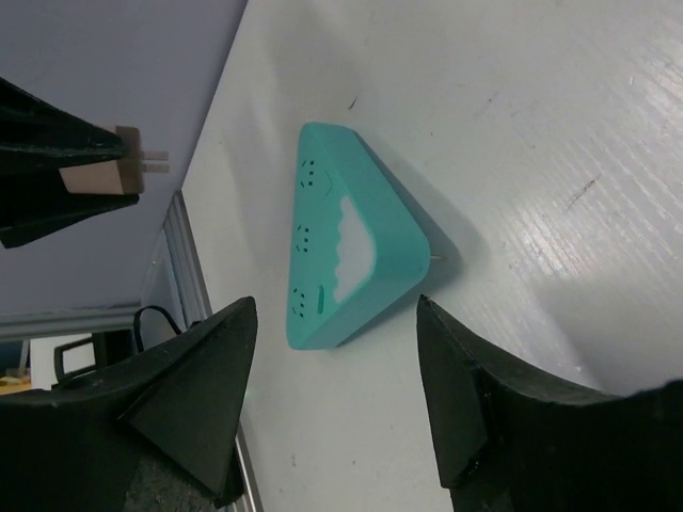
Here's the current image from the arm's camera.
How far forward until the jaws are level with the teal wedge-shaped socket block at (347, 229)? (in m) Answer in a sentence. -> Along where the gripper points, the separation between its tips and the teal wedge-shaped socket block at (347, 229) is 0.066 m.
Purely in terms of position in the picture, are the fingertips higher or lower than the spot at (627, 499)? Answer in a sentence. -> The fingertips are higher in the picture.
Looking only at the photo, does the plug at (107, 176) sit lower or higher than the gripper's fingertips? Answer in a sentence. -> In the photo, the plug at (107, 176) appears higher than the gripper's fingertips.
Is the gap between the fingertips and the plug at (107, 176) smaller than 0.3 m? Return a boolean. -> True
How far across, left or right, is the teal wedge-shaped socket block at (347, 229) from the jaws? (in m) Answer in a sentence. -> The left-right offset of the teal wedge-shaped socket block at (347, 229) with respect to the end effector is 0.003 m right.
